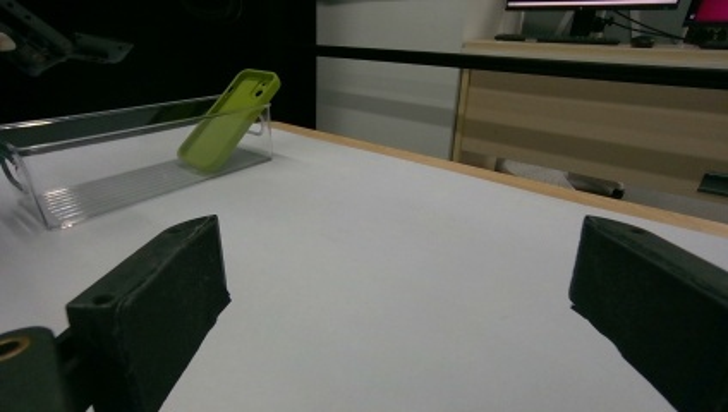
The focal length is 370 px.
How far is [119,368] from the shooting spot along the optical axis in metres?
0.060

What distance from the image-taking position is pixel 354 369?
0.197 meters

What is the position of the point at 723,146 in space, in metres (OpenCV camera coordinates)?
(1.048, -0.172, 1.080)

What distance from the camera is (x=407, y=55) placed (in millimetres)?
1219

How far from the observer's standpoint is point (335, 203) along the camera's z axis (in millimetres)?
380

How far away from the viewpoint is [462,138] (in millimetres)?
1562

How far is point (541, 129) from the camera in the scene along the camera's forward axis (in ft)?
4.487

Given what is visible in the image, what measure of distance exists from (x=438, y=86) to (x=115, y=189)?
4.451 feet

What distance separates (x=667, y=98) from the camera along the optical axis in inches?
43.84

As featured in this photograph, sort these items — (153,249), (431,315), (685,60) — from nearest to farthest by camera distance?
(153,249), (431,315), (685,60)

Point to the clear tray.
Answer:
[103, 184]

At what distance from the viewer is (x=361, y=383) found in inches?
7.48

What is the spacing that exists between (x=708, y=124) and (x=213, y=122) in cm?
135.5

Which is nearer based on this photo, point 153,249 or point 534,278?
point 153,249

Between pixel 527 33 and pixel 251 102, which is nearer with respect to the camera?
pixel 251 102

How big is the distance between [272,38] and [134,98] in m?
0.569

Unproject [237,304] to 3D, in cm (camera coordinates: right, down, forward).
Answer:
(-8.1, 6.4, 24.1)

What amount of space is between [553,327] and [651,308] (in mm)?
179
